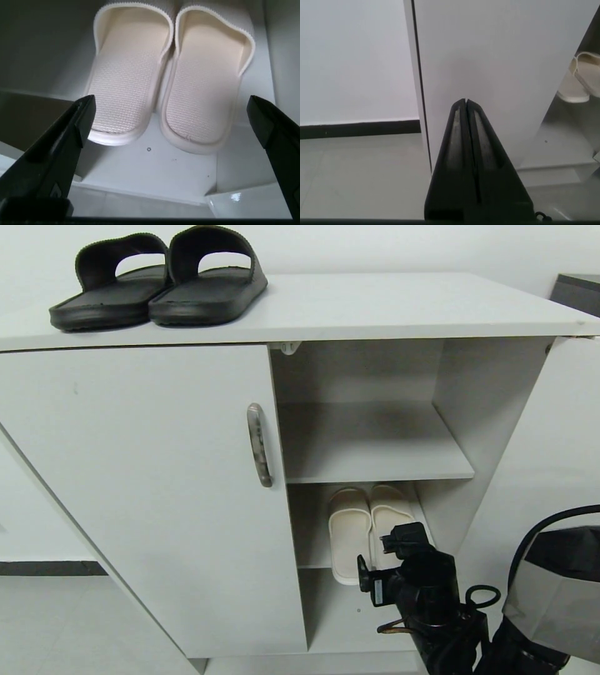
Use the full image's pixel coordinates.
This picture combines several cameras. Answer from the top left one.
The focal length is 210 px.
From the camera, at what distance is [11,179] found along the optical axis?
68 millimetres

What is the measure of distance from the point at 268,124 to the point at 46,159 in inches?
3.89

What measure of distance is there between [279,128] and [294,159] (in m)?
0.015

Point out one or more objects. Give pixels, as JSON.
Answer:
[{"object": "white slippers", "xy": [172, 87]}]

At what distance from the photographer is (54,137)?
84 millimetres

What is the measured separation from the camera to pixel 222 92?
17.3cm

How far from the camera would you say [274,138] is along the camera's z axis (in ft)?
0.311

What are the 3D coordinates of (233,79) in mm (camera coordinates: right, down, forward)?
(75, -29, 180)

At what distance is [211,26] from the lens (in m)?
0.193

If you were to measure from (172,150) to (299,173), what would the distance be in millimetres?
306

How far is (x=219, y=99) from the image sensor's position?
6.74 inches

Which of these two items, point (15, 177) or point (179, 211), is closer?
point (15, 177)

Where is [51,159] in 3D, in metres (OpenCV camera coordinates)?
(-0.035, 0.017, 0.075)

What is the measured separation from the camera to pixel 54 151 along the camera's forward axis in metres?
0.078

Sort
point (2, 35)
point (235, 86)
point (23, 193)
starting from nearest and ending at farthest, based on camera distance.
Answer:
point (23, 193) < point (235, 86) < point (2, 35)

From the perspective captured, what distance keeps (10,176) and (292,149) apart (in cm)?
10.5

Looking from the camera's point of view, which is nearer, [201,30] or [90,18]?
[201,30]

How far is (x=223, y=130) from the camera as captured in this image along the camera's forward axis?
16.3 cm
